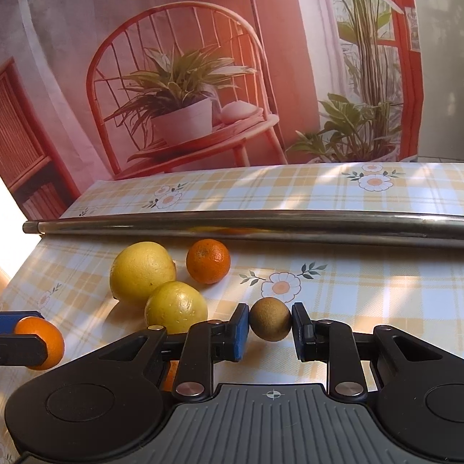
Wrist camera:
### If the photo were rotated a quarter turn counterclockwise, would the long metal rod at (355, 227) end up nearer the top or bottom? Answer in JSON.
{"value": "top"}

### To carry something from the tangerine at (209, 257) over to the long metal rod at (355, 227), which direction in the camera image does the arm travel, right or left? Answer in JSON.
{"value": "right"}

